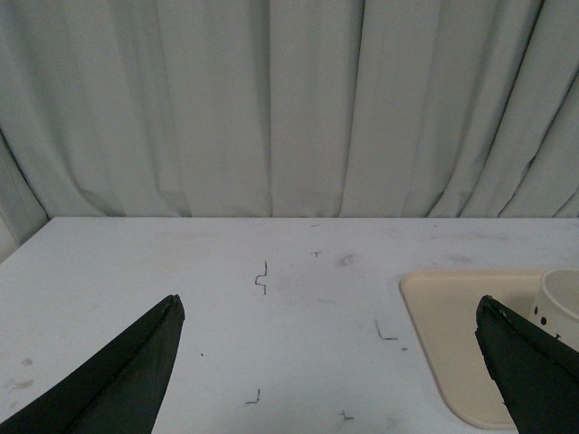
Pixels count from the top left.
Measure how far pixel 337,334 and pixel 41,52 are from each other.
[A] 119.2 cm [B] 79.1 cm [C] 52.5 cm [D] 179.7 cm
C
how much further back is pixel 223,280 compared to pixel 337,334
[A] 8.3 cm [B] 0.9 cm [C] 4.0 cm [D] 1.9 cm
A
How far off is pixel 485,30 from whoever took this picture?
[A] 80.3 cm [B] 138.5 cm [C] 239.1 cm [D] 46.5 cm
D
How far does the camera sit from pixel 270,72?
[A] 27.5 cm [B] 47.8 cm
B
